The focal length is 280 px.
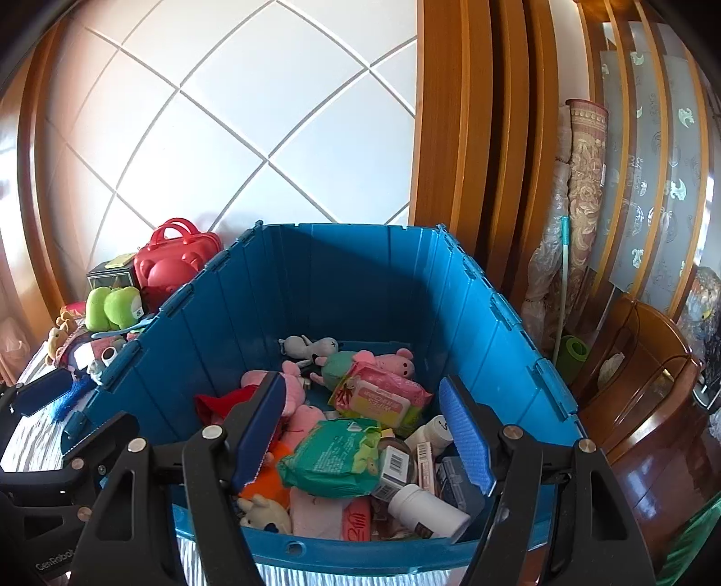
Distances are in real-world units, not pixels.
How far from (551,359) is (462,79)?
46.00 inches

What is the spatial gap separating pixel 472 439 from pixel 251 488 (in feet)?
1.028

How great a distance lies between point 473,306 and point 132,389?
1.349 feet

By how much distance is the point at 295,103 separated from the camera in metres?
0.639

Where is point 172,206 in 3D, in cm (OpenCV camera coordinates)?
(-61.9, -32.8, 72.2)

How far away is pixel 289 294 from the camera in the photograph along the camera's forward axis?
642 mm

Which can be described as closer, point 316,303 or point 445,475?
point 445,475

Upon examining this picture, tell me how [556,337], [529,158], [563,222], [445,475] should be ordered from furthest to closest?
1. [556,337]
2. [563,222]
3. [529,158]
4. [445,475]

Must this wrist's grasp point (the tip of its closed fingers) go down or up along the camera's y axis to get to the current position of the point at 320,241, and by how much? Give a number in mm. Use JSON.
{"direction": "up", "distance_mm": 174}

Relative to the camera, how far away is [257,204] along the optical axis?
78.5 cm

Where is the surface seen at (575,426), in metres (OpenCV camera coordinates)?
(0.157, 0.088, 0.142)

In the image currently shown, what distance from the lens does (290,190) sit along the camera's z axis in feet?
2.562

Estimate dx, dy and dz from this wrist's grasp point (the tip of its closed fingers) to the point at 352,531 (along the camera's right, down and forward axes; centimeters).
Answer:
(-0.9, 20.3, 9.3)

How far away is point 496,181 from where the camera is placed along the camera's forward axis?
720 millimetres

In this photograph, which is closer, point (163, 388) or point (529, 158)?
point (163, 388)

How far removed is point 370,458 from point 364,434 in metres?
0.048

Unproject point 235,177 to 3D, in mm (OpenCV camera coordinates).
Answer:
(-383, -391, 726)

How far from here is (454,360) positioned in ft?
1.286

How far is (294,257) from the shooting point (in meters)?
0.602

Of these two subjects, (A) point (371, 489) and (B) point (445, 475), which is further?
(B) point (445, 475)

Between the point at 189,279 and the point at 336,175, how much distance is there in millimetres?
536

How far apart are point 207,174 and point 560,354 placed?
154.1 centimetres

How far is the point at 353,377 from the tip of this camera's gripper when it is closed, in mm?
335

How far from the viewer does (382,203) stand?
33.26 inches

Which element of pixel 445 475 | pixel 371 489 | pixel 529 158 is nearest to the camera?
pixel 371 489

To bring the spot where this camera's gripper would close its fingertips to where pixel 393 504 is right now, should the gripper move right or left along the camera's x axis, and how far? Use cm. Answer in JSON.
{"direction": "right", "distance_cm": 3.3}

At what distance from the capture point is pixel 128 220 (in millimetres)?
698
